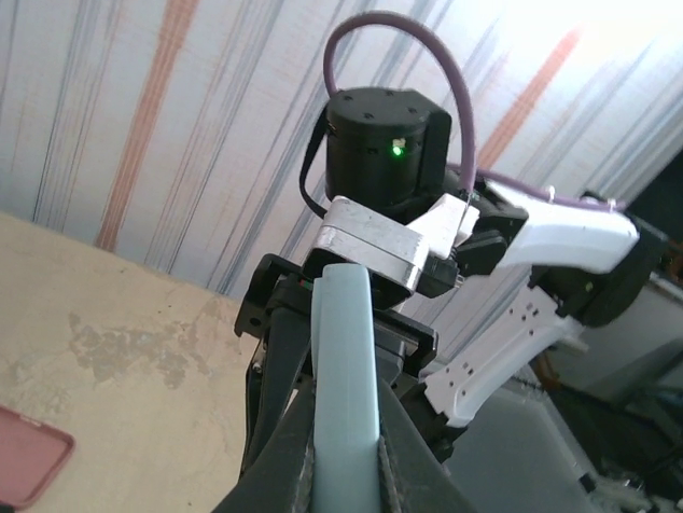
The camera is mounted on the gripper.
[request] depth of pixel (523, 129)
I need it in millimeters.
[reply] 704 millimeters
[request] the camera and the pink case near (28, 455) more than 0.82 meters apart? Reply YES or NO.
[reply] NO
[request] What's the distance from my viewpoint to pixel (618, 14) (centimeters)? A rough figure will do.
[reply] 63 centimeters
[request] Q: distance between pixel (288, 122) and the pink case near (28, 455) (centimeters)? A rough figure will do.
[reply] 53 centimeters
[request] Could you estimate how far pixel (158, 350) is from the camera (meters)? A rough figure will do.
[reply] 0.57 meters
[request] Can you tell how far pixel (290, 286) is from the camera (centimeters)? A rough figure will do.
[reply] 20 centimeters
